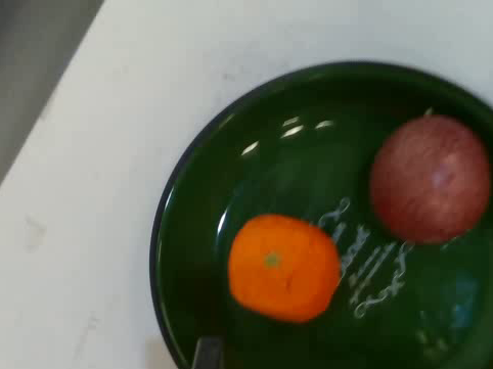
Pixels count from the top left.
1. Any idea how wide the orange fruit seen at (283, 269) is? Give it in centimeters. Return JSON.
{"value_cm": 6.1}
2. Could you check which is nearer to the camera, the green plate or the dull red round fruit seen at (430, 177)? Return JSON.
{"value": "dull red round fruit"}
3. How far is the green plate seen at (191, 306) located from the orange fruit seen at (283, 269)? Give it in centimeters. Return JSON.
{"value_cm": 7.3}
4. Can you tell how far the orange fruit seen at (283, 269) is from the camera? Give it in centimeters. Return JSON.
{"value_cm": 32.2}
